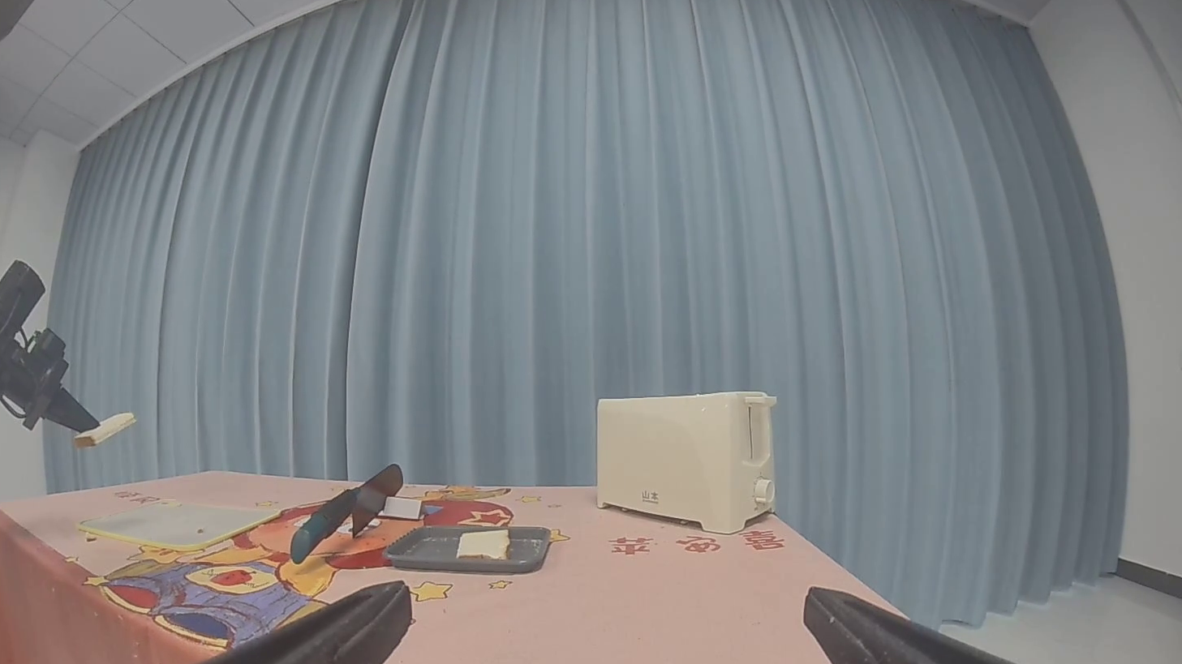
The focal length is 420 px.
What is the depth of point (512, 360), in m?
1.282
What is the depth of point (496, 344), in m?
1.296
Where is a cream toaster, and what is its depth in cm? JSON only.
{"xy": [694, 456], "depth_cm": 48.5}
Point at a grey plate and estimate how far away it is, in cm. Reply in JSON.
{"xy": [419, 551], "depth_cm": 40.0}
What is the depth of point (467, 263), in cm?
130.0
